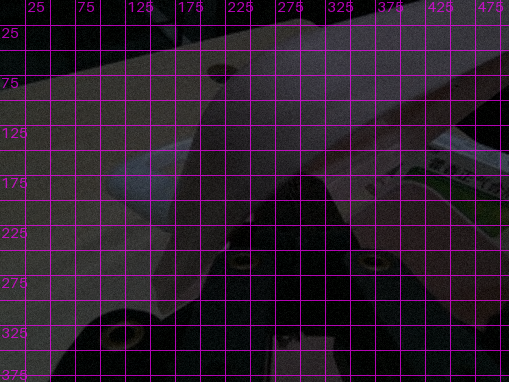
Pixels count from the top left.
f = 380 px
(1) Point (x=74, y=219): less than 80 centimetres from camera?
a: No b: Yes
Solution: b
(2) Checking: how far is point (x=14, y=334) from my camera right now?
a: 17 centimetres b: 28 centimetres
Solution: b
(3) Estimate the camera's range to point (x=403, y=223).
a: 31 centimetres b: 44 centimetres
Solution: a
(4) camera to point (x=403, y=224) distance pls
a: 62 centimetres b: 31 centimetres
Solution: b
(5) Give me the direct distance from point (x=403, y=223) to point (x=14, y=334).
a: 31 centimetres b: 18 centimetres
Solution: a
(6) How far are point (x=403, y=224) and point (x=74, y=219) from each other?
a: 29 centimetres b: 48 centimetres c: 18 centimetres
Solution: a
